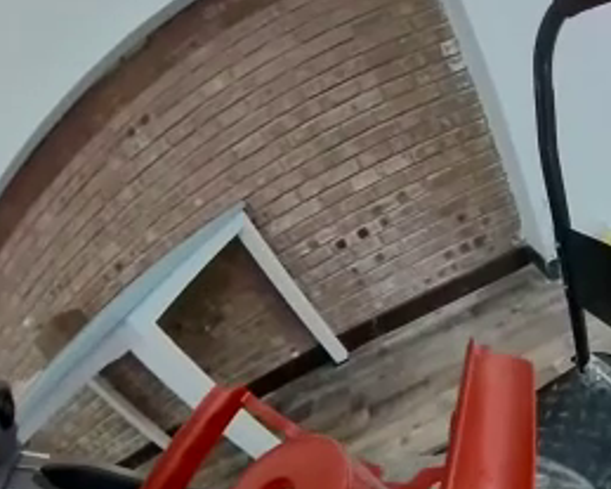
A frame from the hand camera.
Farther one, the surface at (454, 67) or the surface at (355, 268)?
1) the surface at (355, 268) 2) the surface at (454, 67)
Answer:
1) the surface at (355, 268)
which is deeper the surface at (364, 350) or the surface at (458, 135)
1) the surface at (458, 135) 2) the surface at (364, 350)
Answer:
2) the surface at (364, 350)
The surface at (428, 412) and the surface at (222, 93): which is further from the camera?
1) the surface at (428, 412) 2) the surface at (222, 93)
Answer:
2) the surface at (222, 93)
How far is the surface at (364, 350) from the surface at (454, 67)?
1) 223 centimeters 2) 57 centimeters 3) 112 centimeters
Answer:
3) 112 centimeters
